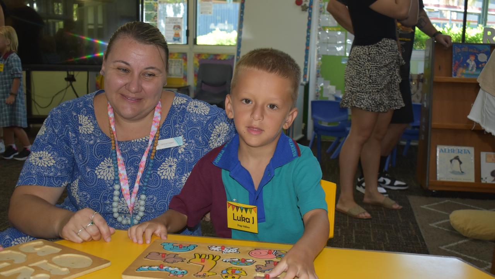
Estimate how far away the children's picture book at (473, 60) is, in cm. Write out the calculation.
Endpoints: (452, 53), (491, 53)
Real size ≈ 31.5 cm
Apparent size = 491 - 452 = 39 px
Focal length ≈ 460 px
Depth = focal length × real size / apparent size = 460 × 31.5 / 39 = 371.5 cm
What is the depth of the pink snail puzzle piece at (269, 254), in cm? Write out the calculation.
Endpoints: (248, 253), (284, 255)
Real size ≈ 7.4 cm
Apparent size = √((284 - 248)² + (255 - 253)²) = 36 px
Depth = focal length × real size / apparent size = 460 × 7.4 / 36 = 94.6 cm
